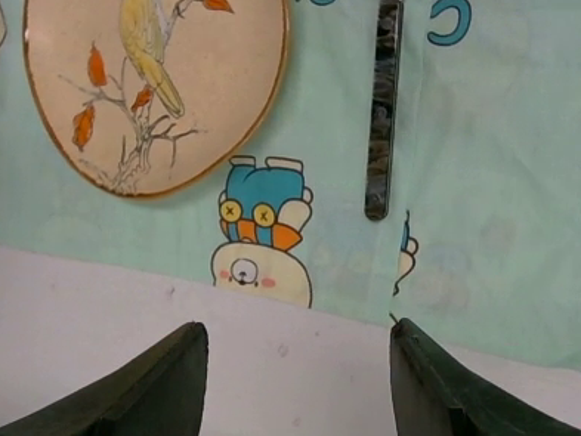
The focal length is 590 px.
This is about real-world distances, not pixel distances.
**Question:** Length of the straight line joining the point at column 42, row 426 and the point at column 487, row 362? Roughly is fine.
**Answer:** 264 millimetres.

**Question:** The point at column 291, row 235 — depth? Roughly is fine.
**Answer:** 348 millimetres.

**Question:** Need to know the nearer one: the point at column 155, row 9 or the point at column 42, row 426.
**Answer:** The point at column 42, row 426.

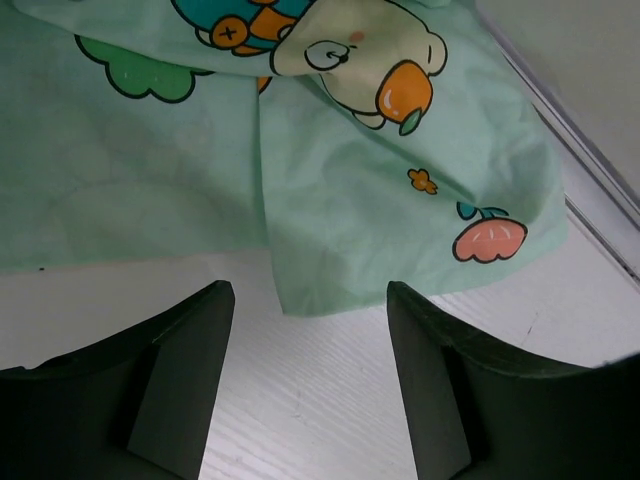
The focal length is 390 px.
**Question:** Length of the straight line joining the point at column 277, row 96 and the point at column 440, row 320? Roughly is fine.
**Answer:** 118 millimetres.

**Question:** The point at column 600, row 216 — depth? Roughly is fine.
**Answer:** 223 millimetres.

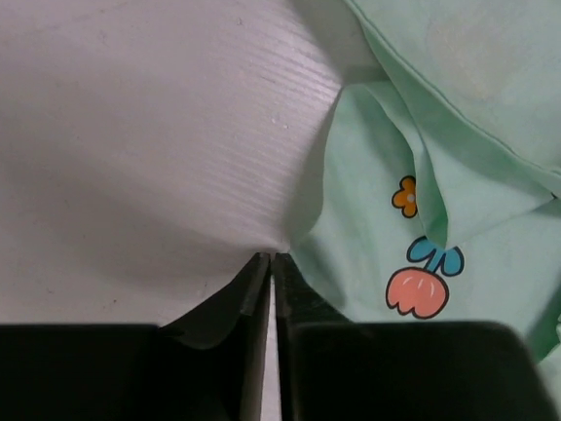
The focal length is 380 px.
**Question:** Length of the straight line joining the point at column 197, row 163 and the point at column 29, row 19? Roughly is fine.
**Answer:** 65 millimetres.

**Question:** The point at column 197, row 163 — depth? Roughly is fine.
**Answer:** 135 millimetres.

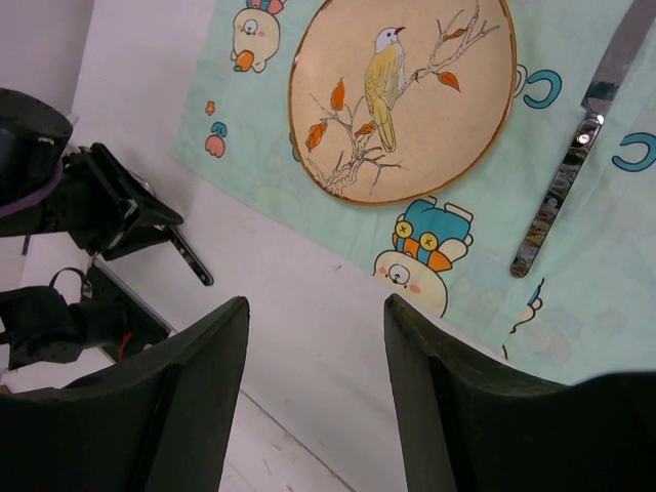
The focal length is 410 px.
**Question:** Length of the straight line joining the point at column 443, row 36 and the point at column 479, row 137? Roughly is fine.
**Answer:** 90 millimetres.

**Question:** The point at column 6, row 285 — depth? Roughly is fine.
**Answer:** 718 millimetres.

